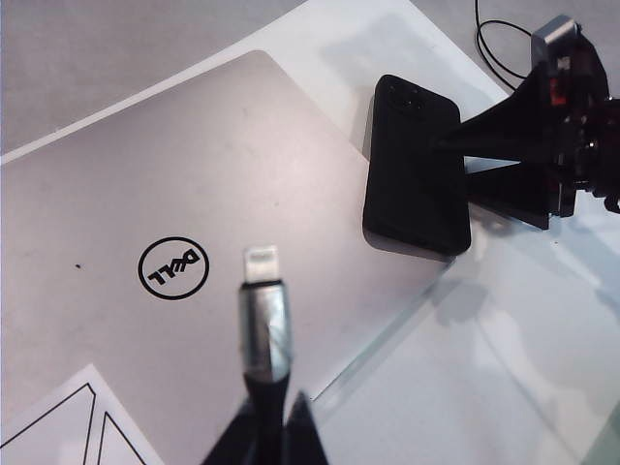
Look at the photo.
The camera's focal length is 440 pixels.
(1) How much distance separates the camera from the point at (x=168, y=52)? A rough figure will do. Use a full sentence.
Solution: From where the picture was taken, the point at (x=168, y=52) is about 48 inches away.
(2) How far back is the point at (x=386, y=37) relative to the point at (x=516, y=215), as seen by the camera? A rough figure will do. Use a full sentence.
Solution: Relative to the point at (x=516, y=215), the point at (x=386, y=37) is further back by 3 inches.
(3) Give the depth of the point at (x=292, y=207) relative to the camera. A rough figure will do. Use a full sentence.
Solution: The point at (x=292, y=207) lies at roughly 12 inches from the camera.
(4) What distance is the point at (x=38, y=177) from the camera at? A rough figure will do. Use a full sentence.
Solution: The scene depth at the point at (x=38, y=177) is 11 inches.
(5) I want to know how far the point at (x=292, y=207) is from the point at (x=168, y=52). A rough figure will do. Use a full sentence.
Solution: Going straight from the point at (x=292, y=207) to the point at (x=168, y=52) covers 44 inches.
